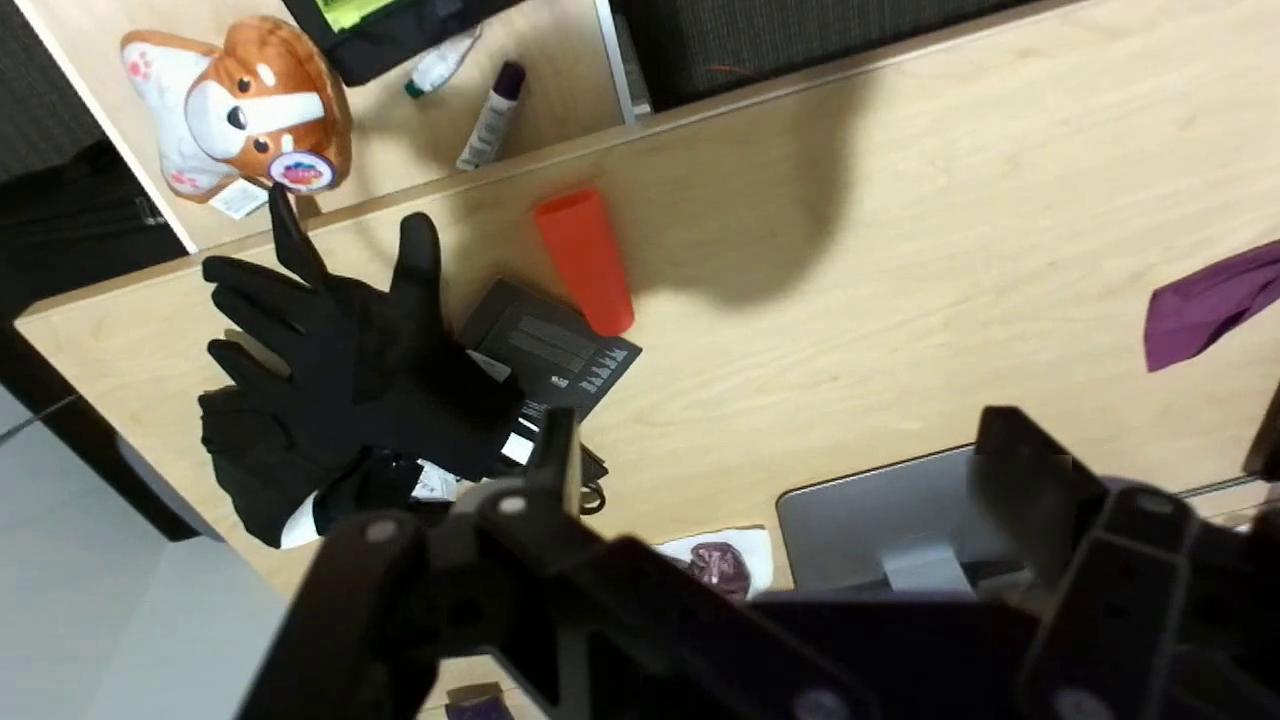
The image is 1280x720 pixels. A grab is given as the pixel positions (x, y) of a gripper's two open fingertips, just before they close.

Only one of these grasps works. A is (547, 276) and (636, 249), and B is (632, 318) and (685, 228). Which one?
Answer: A

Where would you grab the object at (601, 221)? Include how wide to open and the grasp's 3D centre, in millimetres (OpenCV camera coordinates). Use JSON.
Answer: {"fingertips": [[550, 278], [634, 251]], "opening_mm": 61, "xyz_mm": [-35, -66, 498]}

